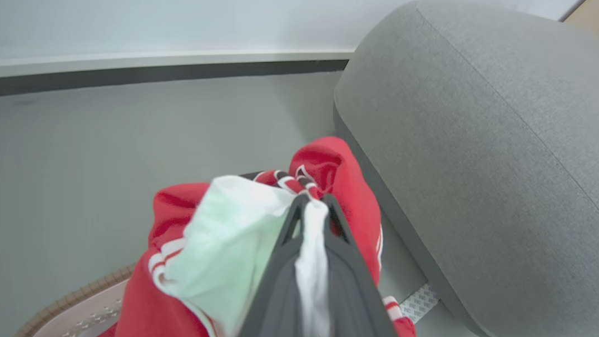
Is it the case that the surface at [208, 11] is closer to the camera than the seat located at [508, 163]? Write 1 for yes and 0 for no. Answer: 0
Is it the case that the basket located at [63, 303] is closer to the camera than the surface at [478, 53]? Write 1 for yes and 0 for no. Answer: 1
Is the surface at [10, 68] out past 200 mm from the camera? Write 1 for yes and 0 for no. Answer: 1
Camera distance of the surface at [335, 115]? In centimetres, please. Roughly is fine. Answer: about 57 cm
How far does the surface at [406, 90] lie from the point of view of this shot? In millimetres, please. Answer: about 410 mm
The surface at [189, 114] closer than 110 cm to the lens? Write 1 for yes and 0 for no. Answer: 1
